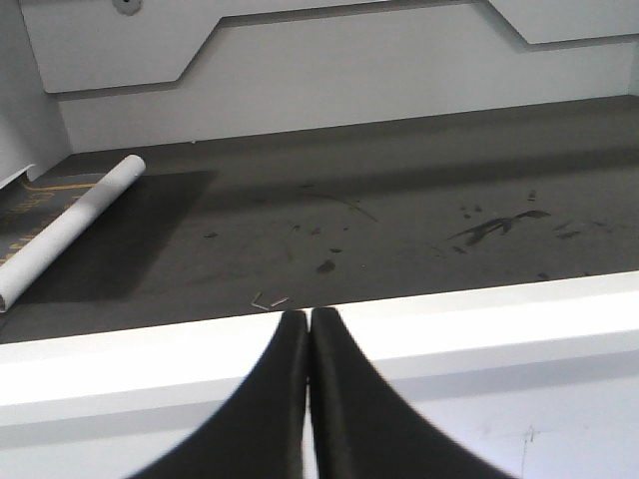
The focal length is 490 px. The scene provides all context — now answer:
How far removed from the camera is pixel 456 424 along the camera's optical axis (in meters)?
0.38

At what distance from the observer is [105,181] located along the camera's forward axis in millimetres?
713

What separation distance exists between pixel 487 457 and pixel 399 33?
837mm

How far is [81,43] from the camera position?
0.96 metres

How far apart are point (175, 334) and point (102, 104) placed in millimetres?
799

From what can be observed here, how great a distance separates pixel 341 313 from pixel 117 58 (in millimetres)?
820

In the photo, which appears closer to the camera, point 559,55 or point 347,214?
point 347,214

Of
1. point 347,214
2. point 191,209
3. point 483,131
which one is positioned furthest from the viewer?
point 483,131

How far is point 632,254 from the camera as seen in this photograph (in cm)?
47.0

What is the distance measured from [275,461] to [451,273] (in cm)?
43.1

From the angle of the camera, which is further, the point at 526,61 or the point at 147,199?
the point at 526,61

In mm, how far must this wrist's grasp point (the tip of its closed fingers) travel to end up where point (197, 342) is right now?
274

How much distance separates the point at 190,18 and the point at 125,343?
75.7cm

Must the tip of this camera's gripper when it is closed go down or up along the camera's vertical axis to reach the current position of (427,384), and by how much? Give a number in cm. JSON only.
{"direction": "down", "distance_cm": 9.3}

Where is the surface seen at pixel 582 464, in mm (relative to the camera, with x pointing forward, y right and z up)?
(403, 223, -199)

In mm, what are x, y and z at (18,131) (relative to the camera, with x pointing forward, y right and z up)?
(896, -525, 161)

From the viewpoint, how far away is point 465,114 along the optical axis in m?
1.08

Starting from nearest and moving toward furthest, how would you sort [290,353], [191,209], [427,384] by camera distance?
1. [290,353]
2. [427,384]
3. [191,209]

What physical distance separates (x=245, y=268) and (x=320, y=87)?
2.088ft

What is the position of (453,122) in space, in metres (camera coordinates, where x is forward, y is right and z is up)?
(1.021, 0.300, 0.202)

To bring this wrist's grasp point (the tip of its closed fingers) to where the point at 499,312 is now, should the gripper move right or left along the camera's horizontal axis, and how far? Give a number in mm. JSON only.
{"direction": "right", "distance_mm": 143}

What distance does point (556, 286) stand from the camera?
0.39 metres

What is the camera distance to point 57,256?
54.7 cm

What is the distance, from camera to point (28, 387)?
349mm

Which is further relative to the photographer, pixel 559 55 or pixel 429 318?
pixel 559 55

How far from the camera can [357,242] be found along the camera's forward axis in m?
0.55

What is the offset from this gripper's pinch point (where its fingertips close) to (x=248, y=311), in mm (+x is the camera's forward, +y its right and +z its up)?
(320, -55, -52)
